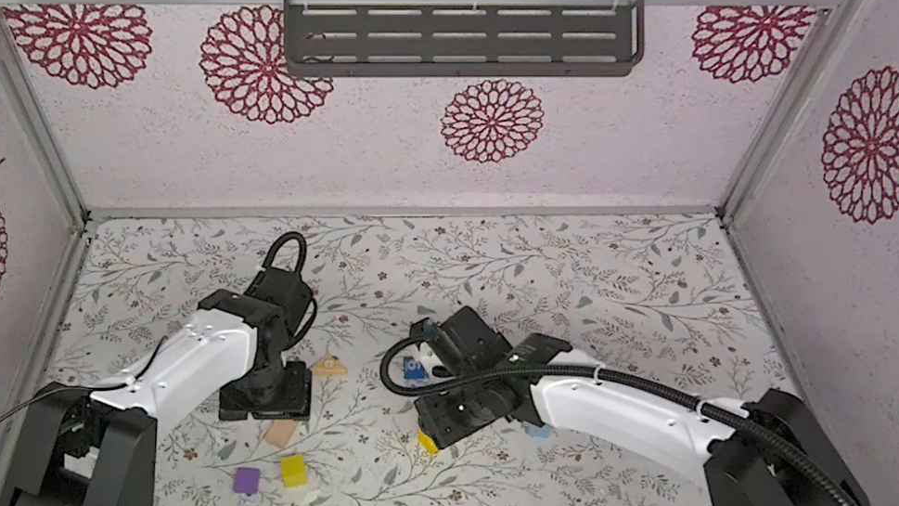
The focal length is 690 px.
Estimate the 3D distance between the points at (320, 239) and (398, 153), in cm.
20.1
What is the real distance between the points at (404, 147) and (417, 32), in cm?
26.2
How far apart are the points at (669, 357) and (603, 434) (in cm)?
51.5
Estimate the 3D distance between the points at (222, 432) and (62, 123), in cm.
58.0
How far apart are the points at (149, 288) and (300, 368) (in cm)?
40.5
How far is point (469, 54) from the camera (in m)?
0.950
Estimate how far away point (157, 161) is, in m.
1.196
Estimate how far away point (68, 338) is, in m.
1.084
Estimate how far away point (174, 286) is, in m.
1.134
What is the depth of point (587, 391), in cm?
59.4
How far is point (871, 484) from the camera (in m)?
0.957
